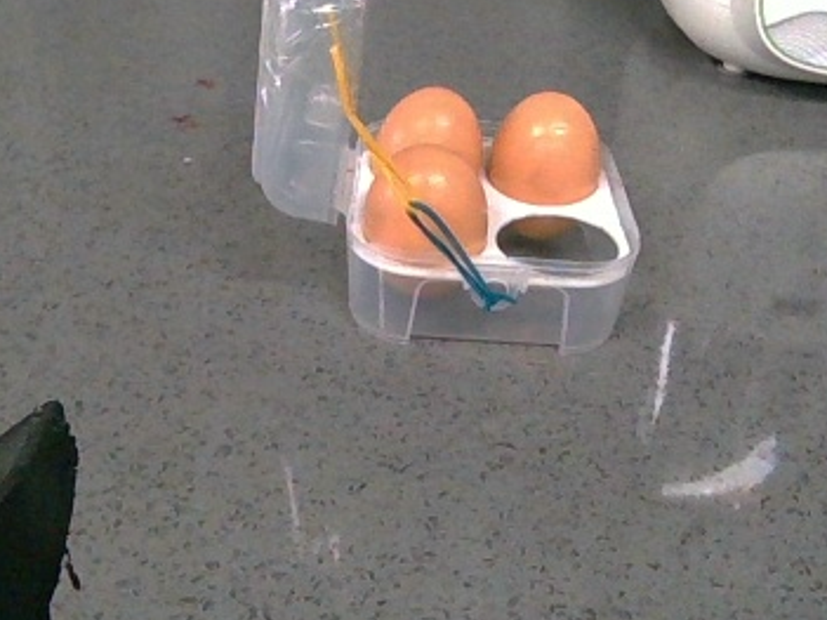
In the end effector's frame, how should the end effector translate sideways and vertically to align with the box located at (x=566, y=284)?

54 mm right; 95 mm down.

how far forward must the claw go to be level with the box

180 mm.

